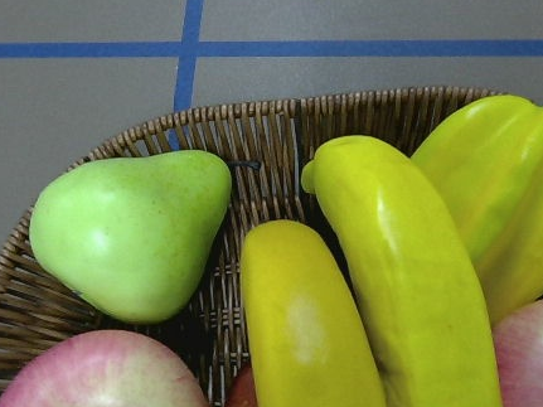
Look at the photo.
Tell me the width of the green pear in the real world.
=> 7.2 cm
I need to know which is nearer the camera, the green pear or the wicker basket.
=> the green pear
